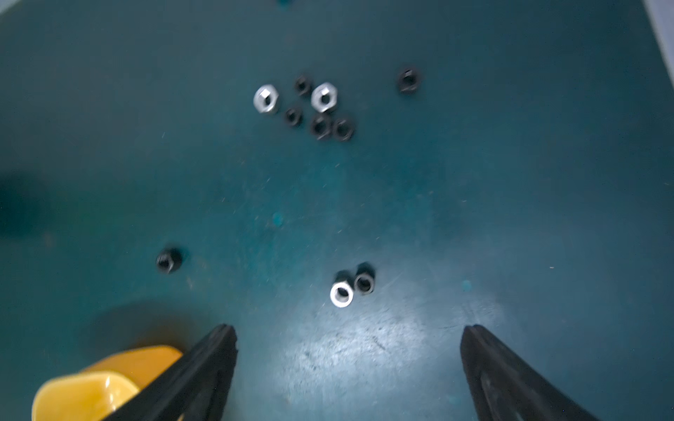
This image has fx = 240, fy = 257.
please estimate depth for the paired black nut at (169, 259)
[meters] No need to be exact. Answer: 0.29m
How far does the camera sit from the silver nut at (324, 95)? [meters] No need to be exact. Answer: 0.25m
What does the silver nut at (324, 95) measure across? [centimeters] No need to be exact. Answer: 3cm
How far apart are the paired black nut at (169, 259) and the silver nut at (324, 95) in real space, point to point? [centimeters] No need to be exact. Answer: 26cm
